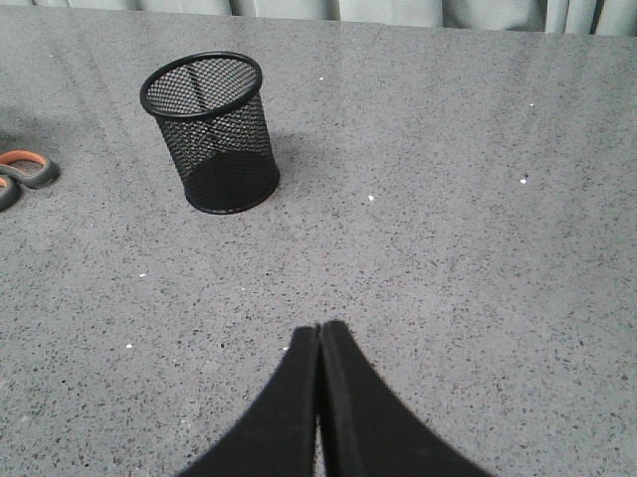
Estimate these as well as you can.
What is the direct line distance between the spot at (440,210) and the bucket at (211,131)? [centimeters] Around 17.8 cm
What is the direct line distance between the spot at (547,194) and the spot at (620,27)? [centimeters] Around 30.5 cm
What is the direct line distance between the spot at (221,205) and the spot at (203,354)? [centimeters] Around 12.8 cm
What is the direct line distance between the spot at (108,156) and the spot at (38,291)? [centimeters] Around 15.8 cm
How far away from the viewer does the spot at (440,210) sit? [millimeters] Around 373 mm
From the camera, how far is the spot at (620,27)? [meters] Around 0.543 m
